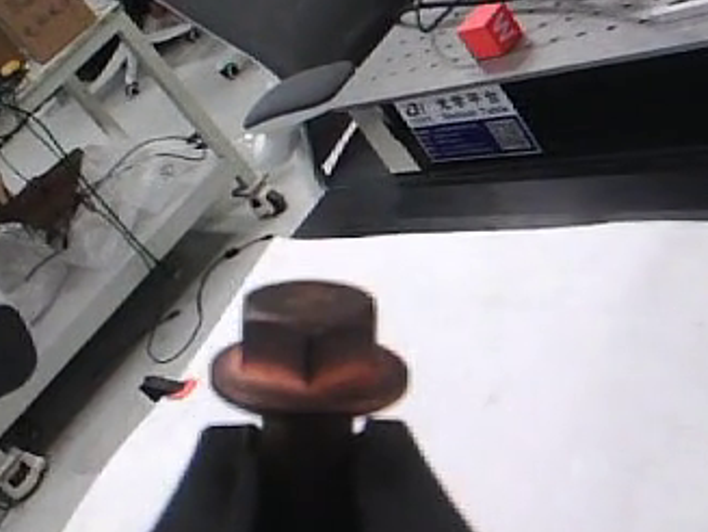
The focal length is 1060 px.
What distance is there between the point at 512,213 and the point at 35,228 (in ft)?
7.687

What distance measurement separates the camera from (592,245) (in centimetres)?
65.2

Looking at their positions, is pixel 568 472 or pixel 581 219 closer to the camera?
pixel 568 472

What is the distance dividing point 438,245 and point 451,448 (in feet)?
0.650

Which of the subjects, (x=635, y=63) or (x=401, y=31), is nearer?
(x=635, y=63)

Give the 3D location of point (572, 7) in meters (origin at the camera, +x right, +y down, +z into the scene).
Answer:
(0.161, -0.191, 0.780)

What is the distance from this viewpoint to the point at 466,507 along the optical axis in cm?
55.2

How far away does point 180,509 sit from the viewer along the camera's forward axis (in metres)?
0.099

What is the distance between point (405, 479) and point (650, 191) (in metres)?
0.604

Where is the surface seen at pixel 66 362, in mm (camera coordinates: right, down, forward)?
(-727, 243, 2667)

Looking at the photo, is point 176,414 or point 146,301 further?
point 146,301

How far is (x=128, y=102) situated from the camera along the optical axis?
12.404ft

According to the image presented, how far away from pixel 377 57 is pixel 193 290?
1852 mm

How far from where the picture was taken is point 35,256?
2.798 metres

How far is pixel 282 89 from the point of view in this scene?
4.667ft

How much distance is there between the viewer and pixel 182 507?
10.0 centimetres

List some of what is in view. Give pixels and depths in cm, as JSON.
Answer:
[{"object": "bolt", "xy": [308, 360], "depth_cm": 9.9}]

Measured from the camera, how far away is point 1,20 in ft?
7.582
